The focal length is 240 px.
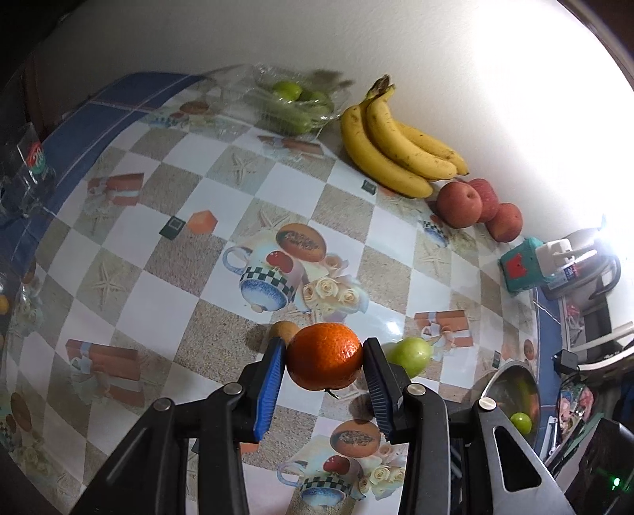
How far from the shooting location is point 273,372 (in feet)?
0.291

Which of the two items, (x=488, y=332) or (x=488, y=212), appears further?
(x=488, y=212)

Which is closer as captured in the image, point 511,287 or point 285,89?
point 285,89

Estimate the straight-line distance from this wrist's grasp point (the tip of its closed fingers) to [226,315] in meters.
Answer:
0.108

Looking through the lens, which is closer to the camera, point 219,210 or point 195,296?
point 195,296

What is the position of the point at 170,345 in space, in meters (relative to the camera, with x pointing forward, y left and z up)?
(0.174, 0.129, -0.057)

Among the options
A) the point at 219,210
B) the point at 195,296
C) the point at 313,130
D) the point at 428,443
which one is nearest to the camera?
the point at 428,443

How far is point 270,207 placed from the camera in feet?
0.823

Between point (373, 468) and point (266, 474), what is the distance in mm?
104

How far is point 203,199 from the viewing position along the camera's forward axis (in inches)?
9.04

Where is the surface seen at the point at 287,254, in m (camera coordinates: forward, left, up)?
(0.238, 0.034, 0.024)

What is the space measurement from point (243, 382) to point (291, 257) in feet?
0.553

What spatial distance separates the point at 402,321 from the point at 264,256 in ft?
0.524

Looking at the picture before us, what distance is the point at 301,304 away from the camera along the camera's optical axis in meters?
0.225

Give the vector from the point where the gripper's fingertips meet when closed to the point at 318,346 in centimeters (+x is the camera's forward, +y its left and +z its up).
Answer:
(-2.7, 0.1, 0.5)

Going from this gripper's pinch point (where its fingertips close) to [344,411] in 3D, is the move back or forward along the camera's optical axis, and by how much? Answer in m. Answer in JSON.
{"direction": "forward", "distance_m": 0.070}

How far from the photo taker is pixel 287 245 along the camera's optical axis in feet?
0.794

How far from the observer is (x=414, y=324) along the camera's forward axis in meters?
0.256

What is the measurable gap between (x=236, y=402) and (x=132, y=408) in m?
0.168

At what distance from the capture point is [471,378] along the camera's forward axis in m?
0.255

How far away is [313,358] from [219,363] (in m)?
0.122

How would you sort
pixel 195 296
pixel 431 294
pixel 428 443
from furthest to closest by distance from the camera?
1. pixel 431 294
2. pixel 195 296
3. pixel 428 443

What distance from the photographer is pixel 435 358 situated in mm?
249

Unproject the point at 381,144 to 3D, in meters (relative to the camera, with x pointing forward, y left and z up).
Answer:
(0.287, -0.082, 0.183)

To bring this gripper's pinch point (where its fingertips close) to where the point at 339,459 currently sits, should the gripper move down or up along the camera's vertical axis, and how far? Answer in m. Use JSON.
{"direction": "down", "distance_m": 0.133}

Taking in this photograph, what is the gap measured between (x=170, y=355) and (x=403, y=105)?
0.471 metres

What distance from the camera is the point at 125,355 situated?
0.155 meters
